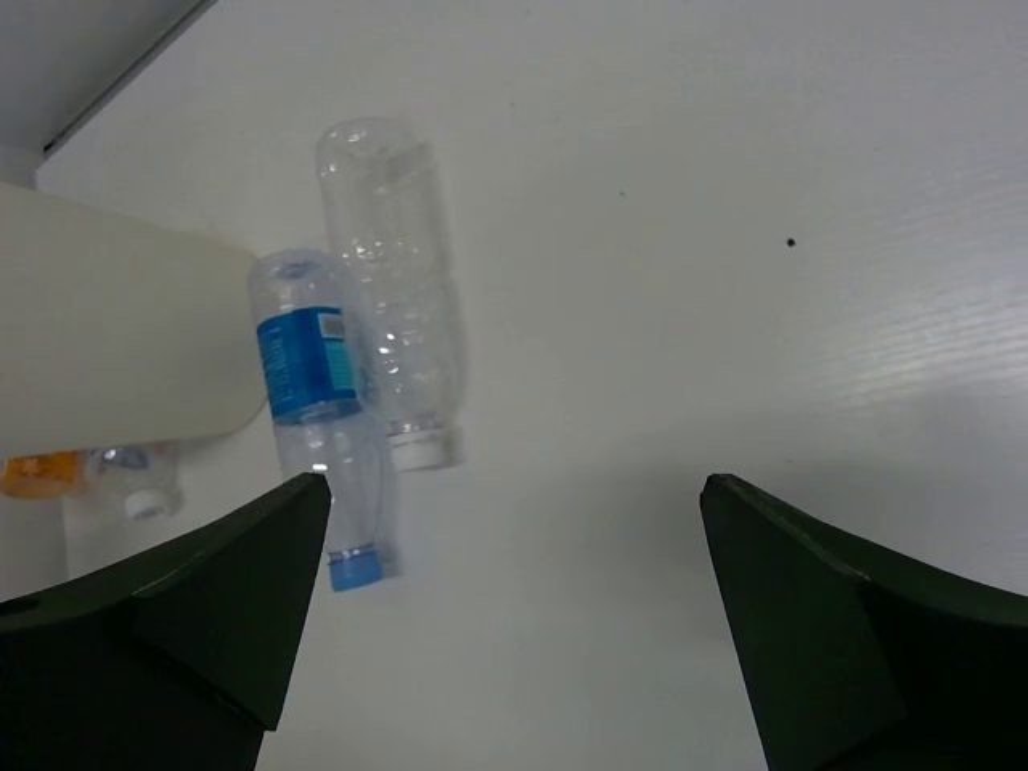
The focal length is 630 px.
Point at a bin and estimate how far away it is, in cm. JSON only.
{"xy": [113, 344], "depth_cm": 38.3}
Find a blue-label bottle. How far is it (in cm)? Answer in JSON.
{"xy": [314, 384], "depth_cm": 39.7}
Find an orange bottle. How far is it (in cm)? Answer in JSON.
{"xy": [32, 473], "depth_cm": 63.2}
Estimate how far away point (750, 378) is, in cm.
29.7
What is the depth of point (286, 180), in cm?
48.9
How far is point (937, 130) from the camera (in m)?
0.256
